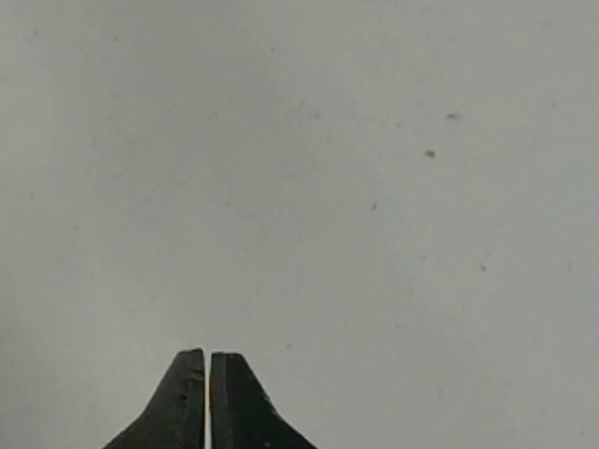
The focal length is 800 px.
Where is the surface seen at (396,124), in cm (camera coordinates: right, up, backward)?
(5.4, 5.6, -45.9)

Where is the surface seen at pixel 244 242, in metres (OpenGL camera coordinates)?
(-0.029, -0.010, -0.420)

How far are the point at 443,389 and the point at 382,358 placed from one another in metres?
0.040

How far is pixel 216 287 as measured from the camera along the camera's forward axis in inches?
16.19

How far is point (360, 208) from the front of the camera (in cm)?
44.5

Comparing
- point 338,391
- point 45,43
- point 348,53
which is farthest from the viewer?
point 348,53

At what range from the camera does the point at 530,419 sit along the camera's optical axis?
0.462 metres

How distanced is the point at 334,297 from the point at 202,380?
311 millimetres

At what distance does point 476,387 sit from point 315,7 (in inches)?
9.04

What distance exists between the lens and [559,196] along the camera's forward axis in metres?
0.489

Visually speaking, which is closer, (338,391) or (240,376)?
(240,376)

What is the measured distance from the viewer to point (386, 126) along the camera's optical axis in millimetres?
457

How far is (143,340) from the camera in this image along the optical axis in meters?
0.395

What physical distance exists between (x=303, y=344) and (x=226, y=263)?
2.34 inches

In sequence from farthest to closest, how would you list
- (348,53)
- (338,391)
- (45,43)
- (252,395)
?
(348,53) → (338,391) → (45,43) → (252,395)

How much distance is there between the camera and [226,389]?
0.118 metres

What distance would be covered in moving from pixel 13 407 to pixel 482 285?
0.862 ft

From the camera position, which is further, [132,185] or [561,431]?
[561,431]

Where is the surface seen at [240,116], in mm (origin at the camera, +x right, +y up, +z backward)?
(-32, 57, -428)

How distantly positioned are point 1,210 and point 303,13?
197mm

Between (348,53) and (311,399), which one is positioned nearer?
(311,399)

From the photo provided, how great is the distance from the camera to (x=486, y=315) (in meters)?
0.462

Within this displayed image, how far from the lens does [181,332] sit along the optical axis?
1.319 ft
